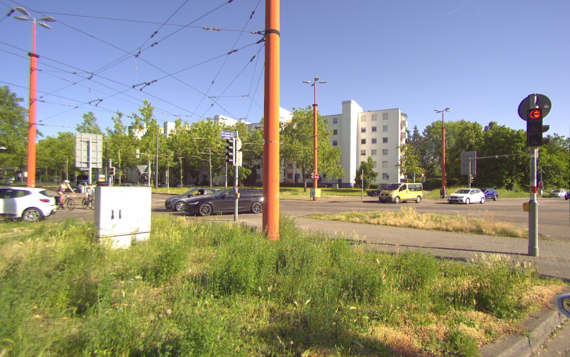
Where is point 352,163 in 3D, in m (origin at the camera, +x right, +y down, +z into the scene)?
(15.99, -4.10, 71.48)

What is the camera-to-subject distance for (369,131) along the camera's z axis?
7241 cm

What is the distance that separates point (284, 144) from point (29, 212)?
44.0 metres

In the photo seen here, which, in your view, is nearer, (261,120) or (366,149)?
(261,120)

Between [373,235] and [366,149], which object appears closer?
[373,235]

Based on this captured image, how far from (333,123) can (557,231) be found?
69.0 metres

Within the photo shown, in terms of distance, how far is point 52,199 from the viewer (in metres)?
12.7

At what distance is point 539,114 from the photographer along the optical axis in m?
6.60

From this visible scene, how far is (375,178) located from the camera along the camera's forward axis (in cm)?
7151

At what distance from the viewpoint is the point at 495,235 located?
28.7 ft

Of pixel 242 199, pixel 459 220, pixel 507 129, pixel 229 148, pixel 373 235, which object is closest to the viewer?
pixel 373 235

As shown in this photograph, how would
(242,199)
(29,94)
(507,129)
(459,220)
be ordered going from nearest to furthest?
(459,220)
(242,199)
(29,94)
(507,129)

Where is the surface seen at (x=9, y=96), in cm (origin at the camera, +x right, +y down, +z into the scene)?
(-5340, -1550, 5622)

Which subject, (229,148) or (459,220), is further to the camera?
(229,148)

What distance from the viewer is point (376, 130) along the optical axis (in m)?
71.5

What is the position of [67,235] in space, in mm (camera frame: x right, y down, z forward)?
(-4398, 1047, 5864)

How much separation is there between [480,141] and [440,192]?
85.1ft

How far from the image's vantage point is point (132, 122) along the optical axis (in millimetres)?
43616

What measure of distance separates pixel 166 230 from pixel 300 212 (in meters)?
8.67

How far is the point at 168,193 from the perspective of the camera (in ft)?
121

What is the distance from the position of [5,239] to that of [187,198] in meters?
11.6

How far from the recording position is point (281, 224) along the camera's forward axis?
697 centimetres

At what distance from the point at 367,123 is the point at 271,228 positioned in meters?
69.8
